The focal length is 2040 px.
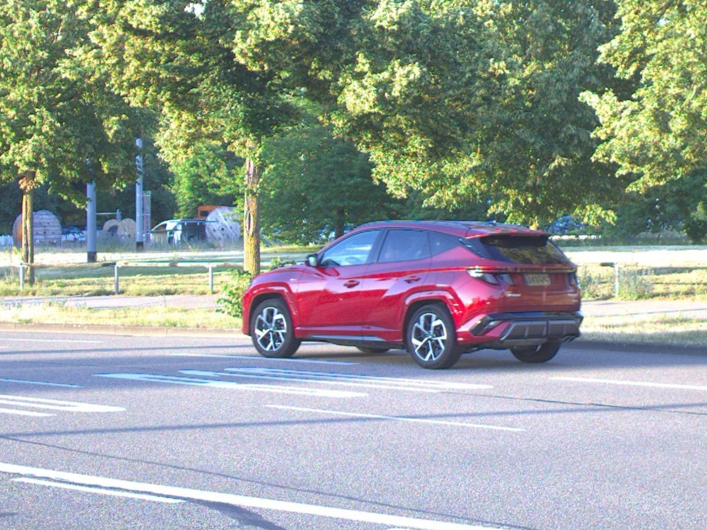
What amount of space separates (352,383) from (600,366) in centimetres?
390

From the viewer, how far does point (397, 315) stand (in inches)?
910

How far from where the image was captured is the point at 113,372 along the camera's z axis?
70.9 ft

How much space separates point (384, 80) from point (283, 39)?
5.57 ft

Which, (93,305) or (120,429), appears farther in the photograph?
(93,305)

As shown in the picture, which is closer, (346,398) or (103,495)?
(103,495)

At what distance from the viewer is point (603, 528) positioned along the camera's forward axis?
34.4 feet

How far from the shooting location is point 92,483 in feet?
39.8

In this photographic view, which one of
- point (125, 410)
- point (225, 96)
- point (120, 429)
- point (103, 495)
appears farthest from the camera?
point (225, 96)

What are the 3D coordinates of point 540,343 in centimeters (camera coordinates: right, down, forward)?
(203, 85, 2212)

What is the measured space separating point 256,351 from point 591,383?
5.97m

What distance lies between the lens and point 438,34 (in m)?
32.3

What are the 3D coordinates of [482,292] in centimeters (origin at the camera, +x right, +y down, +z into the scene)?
(139, 29, 2203)

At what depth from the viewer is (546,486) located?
474 inches

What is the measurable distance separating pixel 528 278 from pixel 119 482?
1024cm

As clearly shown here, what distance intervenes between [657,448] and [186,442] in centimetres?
333

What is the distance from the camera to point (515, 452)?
45.7ft

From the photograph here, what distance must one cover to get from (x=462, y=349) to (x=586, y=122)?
1604cm

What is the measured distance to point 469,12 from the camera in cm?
3849

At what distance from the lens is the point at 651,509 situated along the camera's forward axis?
11.1 m

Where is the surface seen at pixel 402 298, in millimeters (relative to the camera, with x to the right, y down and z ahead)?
(545, 379, 22993)

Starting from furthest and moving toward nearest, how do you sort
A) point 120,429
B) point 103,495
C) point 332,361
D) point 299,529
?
point 332,361
point 120,429
point 103,495
point 299,529

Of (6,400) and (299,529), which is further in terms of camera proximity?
(6,400)
